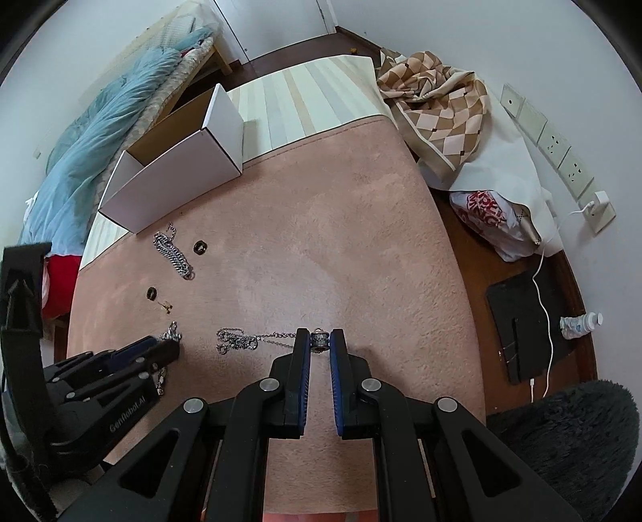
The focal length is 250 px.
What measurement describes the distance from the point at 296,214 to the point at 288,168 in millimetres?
58

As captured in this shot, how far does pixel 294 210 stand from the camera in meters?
0.197

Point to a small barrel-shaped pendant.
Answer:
(319, 340)

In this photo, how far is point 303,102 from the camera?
0.261 metres

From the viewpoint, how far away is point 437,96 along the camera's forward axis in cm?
50.7

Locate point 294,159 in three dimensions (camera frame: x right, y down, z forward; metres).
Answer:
(-0.024, -0.109, 0.221)

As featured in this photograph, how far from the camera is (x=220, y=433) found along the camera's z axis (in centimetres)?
6.0

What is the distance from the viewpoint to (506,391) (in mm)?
414

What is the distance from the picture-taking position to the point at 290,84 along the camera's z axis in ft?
0.971

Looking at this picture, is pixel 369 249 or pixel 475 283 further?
pixel 475 283

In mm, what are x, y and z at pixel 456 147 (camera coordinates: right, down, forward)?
(330, -300, 474)

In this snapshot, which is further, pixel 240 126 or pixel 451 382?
pixel 240 126

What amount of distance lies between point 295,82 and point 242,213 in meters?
0.254

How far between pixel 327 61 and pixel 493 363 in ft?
2.341

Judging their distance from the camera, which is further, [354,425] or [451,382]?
[451,382]

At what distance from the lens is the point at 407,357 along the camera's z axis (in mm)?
137

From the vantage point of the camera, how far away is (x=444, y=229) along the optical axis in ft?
0.533

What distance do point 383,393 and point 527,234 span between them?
55.1 centimetres
